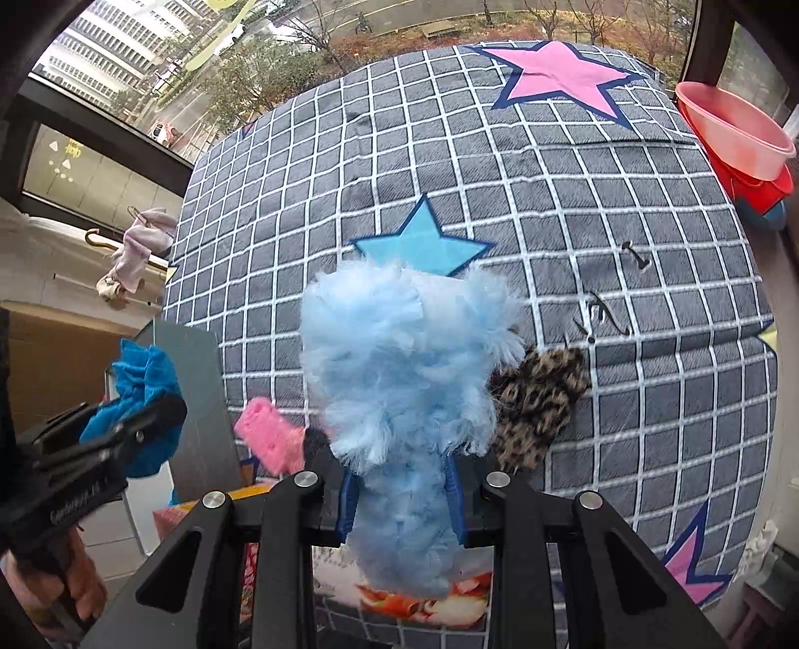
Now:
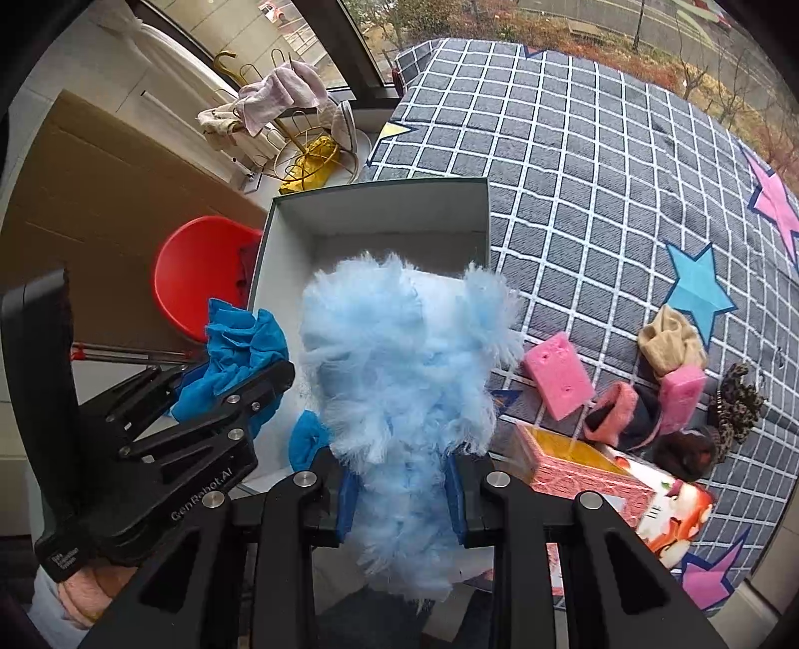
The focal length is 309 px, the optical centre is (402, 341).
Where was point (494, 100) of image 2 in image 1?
[217, 205]
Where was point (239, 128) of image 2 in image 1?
[123, 289]
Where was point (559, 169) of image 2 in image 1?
[251, 243]
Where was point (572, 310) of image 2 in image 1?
[272, 371]
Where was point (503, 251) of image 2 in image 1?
[224, 345]
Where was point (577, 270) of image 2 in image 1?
[269, 331]
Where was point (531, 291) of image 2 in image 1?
[242, 369]
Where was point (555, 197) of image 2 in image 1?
[248, 274]
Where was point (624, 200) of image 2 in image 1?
[304, 231]
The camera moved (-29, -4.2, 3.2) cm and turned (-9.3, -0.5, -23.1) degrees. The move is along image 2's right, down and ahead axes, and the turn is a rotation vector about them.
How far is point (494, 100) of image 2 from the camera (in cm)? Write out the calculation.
Same point in image 1: (217, 205)
Lens distortion: too large to triangulate
Depth by eye ≈ 30.5 cm
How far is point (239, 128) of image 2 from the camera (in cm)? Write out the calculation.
Same point in image 1: (123, 289)
Lens distortion: too large to triangulate
Depth by eye ≈ 56.7 cm
